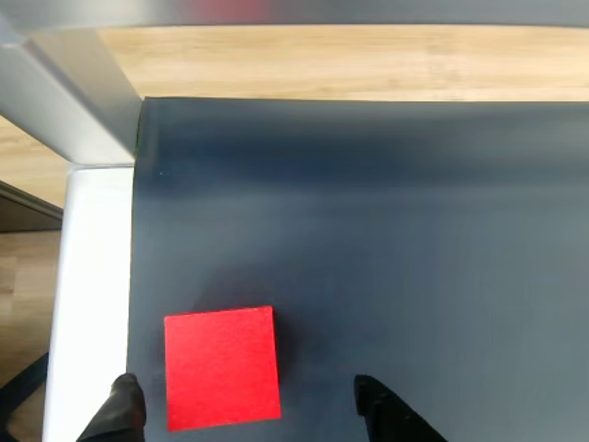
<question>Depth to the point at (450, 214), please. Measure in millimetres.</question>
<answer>Estimated at 195 mm.</answer>
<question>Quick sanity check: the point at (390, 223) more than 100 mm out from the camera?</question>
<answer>yes</answer>
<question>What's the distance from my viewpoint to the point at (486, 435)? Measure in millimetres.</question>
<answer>It's 173 mm away.</answer>
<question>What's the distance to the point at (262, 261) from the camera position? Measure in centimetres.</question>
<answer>18.8 cm or so.</answer>
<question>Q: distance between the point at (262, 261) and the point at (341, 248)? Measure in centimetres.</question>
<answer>It comes to 3.3 cm.</answer>
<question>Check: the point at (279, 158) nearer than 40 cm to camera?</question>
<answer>yes</answer>
